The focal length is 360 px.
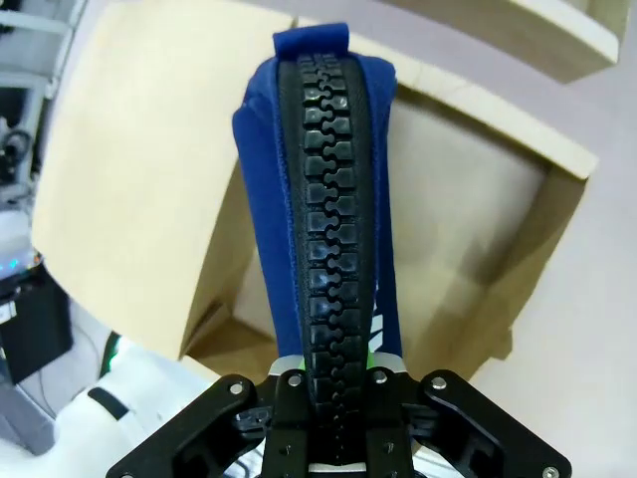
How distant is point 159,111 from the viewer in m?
0.207

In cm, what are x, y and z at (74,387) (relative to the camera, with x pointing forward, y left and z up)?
(193.9, 167.5, -96.9)

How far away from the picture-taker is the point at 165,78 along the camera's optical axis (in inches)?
7.91

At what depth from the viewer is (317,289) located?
0.084m

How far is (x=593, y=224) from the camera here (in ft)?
0.751

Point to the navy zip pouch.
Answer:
(261,179)

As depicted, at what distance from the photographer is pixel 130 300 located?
0.780 ft

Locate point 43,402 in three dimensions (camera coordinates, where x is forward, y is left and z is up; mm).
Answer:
(2185, 2307, -1310)

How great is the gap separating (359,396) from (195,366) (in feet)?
0.605

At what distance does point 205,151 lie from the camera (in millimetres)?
204

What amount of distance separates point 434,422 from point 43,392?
3.269m

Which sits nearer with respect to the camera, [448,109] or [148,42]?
[148,42]

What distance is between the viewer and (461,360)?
0.238 m

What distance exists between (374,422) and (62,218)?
0.293 metres

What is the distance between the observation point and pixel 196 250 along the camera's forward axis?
21.9 cm

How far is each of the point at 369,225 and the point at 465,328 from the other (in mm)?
224

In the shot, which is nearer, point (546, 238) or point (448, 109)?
point (546, 238)

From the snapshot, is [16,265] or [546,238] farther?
[16,265]
